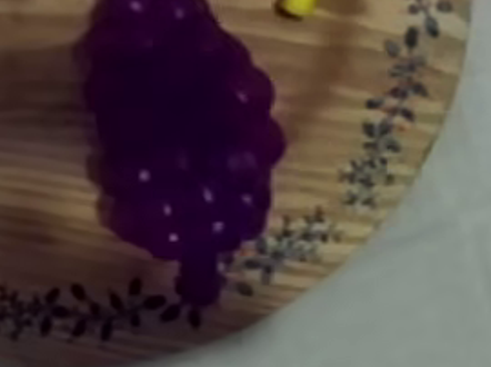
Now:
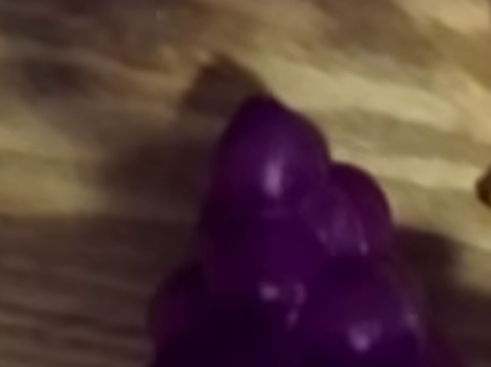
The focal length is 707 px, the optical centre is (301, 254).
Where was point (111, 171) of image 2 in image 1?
[85, 19]
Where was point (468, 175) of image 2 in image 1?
[267, 0]
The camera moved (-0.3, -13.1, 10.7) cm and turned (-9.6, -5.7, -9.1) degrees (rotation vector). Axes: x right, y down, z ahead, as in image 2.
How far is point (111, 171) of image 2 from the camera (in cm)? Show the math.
Same point in image 1: (85, 19)
Lens distortion: too large to triangulate
Depth by eye ≈ 14.3 cm
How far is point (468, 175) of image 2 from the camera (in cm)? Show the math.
Same point in image 1: (267, 0)
Lens distortion: too large to triangulate
Depth by eye ≈ 14.9 cm
